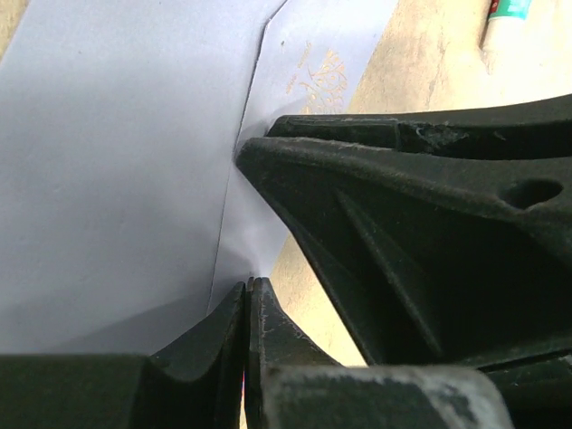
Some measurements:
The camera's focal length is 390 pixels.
the envelope at column 99, row 224 offset left or right of the gripper (cm; count right as positive) = -3.8
camera-to-envelope at column 99, row 224 distance (cm) = 10.3
